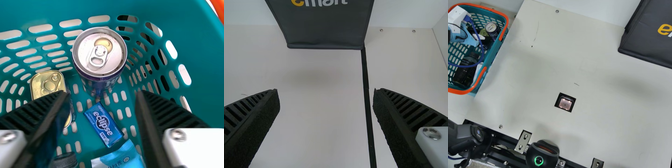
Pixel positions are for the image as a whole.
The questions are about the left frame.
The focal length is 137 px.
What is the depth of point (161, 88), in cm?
17.6
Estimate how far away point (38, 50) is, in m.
0.184
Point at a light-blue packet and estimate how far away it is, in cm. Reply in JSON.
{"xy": [121, 158], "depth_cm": 22.5}
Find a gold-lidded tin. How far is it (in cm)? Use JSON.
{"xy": [48, 84], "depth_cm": 22.5}
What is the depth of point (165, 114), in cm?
8.9
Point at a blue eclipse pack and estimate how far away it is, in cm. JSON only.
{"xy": [103, 124], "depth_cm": 24.3}
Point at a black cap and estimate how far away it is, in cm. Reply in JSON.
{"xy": [65, 160], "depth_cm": 20.1}
